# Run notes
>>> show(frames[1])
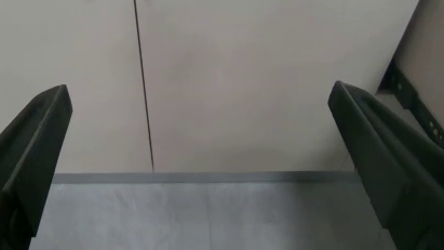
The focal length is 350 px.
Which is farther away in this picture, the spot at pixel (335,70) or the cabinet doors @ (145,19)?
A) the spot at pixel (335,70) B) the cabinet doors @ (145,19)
A) the spot at pixel (335,70)
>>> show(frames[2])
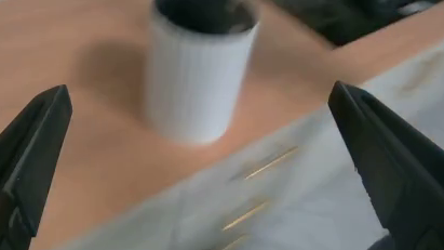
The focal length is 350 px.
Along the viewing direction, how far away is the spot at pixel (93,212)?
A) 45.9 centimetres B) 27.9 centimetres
A) 45.9 centimetres
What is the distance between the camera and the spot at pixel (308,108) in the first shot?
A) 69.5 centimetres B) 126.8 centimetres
A) 69.5 centimetres
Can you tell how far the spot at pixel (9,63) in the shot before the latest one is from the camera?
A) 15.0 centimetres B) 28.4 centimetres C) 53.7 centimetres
C) 53.7 centimetres
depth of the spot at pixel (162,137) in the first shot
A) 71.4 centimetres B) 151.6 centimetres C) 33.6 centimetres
A) 71.4 centimetres
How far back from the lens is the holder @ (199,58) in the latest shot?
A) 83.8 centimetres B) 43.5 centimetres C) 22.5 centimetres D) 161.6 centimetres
B) 43.5 centimetres
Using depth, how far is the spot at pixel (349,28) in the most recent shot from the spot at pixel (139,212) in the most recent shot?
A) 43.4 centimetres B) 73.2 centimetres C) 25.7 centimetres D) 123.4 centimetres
B) 73.2 centimetres
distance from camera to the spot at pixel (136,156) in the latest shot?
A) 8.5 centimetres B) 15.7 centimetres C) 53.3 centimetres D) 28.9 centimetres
C) 53.3 centimetres
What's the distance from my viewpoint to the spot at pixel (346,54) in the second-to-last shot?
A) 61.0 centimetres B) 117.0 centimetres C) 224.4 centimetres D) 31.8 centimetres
A) 61.0 centimetres
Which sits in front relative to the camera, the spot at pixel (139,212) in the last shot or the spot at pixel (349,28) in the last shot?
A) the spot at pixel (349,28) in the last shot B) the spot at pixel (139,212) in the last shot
B) the spot at pixel (139,212) in the last shot
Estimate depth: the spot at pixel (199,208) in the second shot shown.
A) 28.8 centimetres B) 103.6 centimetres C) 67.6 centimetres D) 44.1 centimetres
C) 67.6 centimetres
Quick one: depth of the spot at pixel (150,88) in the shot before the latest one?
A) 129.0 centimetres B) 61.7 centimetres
B) 61.7 centimetres
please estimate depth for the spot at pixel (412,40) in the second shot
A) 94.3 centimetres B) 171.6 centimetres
A) 94.3 centimetres
